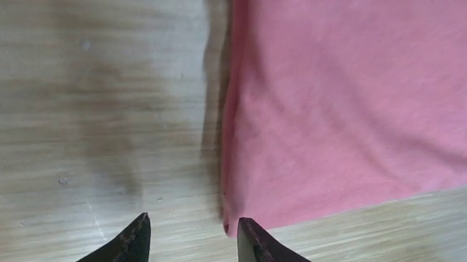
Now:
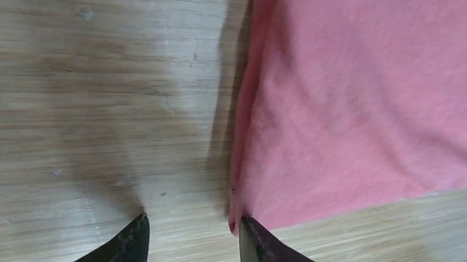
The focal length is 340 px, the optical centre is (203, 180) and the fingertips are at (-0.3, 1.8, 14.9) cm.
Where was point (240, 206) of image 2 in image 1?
[231, 209]
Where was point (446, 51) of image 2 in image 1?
[417, 62]
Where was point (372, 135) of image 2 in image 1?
[350, 141]
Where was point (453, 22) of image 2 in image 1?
[420, 37]
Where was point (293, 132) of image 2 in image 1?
[274, 140]
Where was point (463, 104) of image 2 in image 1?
[441, 110]
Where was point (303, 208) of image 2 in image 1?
[291, 210]
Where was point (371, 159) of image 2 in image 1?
[354, 163]
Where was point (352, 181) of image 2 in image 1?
[338, 184]
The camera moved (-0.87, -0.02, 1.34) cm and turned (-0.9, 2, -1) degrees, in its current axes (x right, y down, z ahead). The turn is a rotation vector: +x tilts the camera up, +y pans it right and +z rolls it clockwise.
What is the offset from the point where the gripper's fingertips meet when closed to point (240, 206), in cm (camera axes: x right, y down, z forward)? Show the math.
Match in image 1: (231, 209)
Lens distortion: small
Corrected for the turn = (231, 209) rotated by (0.9, -2, 1) degrees = (219, 204)
Parallax in x = 219 - 240 = -21 px
Pixels from centre = 219 - 203 = 16 px
Depth = (focal length * move right - pixels from centre * move ahead) / parallax = (340 * (-0.87) - 16 * 1.34) / (-21) = (-295.8 - 21.44) / (-21) = -317.24 / (-21) = 15.1 cm
Right of the camera = (x - centre x) * depth / focal length = (240 - 203) * 15.1 / 340 = 1.6 cm
Down from the camera = (y - centre y) * depth / focal length = (206 - 180) * 15.1 / 340 = 1.2 cm
From the fingertips = (right, down, depth) - fingertips = (1.6, 1.2, 15.1) - (-0.3, 1.8, 14.9) = (1.9, -0.6, 0.2) cm
Between the fingers? maybe
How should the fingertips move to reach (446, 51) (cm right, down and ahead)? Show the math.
Match in image 1: (417, 62)
Lens distortion: small
Corrected for the turn = (417, 62) rotated by (0.9, -2, 1) degrees = (404, 62)
Parallax in x = 404 - 446 = -42 px
Pixels from centre = 404 - 203 = 201 px
Depth = (focal length * move right - pixels from centre * move ahead) / parallax = (340 * (-0.87) - 201 * 1.34) / (-42) = (-295.8 - 269.34) / (-42) = -565.14 / (-42) = 13.5 cm
Right of the camera ~ 9.8 cm
Down from the camera ~ -5.2 cm
From the fingertips = (right, down, depth) - fingertips = (9.8, -5.2, 13.5) - (-0.3, 1.8, 14.9) = (10.1, -7.0, -1.4) cm
Between the fingers? no
